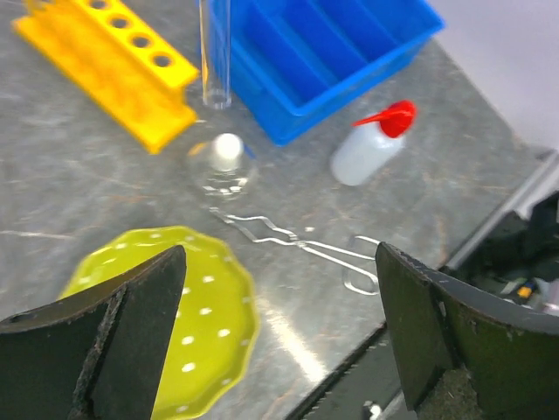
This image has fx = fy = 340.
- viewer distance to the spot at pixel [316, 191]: 47.1 cm
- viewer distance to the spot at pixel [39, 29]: 42.2 cm
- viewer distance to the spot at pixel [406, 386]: 11.5 cm
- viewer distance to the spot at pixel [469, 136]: 59.4 cm
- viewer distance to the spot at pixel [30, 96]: 40.4 cm
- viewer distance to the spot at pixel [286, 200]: 45.3 cm
